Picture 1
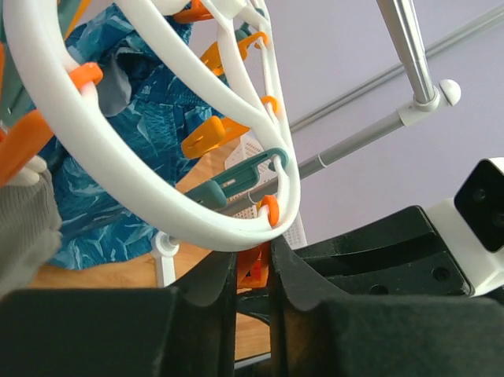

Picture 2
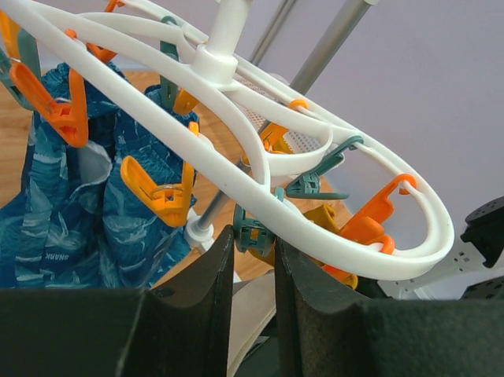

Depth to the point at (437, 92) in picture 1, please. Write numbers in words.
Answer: thirty-two centimetres
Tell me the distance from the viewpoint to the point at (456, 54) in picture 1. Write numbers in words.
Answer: ninety centimetres
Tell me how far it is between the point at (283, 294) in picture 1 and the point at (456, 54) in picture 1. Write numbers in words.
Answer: one hundred eleven centimetres
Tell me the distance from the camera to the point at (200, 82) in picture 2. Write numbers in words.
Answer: sixteen centimetres
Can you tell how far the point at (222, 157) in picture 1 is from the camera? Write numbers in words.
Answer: ninety-five centimetres
